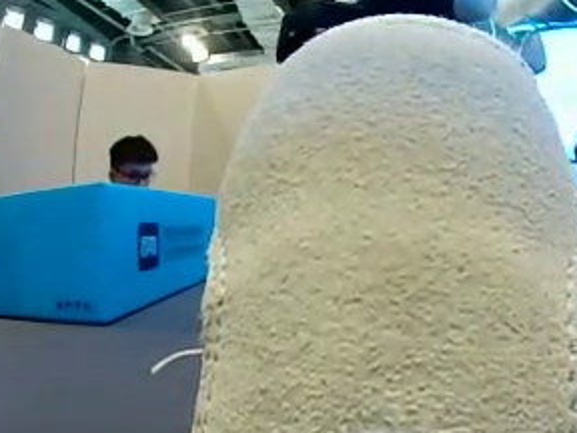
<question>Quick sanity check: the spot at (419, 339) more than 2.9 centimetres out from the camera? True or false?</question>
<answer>True.</answer>
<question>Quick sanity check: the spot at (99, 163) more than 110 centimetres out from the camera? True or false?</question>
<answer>True.</answer>
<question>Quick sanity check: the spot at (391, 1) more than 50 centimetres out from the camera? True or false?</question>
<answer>False.</answer>
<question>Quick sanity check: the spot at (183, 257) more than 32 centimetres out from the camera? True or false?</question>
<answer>True.</answer>
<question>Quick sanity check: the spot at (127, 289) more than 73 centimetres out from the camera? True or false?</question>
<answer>False.</answer>
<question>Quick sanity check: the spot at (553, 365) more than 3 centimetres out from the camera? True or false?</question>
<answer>True.</answer>
